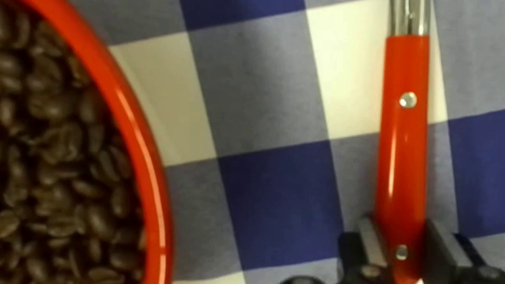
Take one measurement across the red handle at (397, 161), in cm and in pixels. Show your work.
True size: about 1.6 cm
Edge pixels: (378, 161), (426, 163)
Size in pixels = sqrt((426 - 378)^2 + (163 - 161)^2) = 48 px
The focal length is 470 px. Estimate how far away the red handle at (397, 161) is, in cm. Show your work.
Distance = focal length * true size / size in pixels = 470 * 1.6 / 48 = 15.7 cm
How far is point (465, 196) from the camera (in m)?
0.166
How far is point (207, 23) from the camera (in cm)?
15.7
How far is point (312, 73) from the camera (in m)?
0.159
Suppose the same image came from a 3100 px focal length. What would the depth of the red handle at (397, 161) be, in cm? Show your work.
Distance = focal length * true size / size in pixels = 3100 * 1.6 / 48 = 103.3 cm
